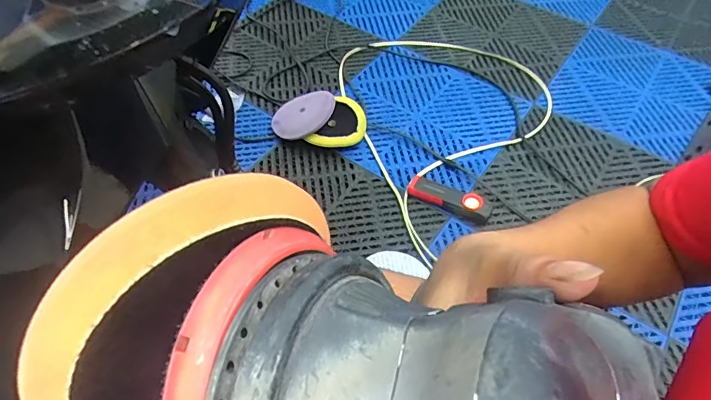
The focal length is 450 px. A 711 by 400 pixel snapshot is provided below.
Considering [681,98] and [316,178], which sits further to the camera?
[681,98]

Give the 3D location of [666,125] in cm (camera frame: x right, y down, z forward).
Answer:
(70.9, -16.9, 102.4)

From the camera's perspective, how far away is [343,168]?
952mm

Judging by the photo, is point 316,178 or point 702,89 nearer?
point 316,178

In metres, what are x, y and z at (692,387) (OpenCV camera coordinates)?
(0.189, 0.105, 0.252)

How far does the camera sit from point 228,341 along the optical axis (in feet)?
0.44

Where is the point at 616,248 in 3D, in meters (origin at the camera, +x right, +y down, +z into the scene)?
(0.189, 0.035, 0.325)

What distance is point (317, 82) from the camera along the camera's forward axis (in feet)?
3.62

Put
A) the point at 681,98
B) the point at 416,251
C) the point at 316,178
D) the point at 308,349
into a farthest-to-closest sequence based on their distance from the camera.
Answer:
the point at 681,98 → the point at 316,178 → the point at 416,251 → the point at 308,349

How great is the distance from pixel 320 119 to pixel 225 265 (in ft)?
2.72

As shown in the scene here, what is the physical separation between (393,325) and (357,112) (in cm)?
90.1

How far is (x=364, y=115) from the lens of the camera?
1.01 m

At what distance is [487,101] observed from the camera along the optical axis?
1.07 m

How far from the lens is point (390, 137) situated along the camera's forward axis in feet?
3.28

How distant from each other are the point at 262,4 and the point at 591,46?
90.4 centimetres

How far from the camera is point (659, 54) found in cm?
115.6

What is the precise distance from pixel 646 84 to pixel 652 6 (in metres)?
0.36

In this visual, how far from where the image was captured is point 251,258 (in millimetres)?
163

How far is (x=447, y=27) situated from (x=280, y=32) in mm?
456

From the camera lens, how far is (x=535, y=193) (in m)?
0.92

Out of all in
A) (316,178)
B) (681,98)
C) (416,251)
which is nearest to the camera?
(416,251)

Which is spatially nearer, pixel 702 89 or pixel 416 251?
pixel 416 251

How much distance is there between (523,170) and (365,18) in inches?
24.97
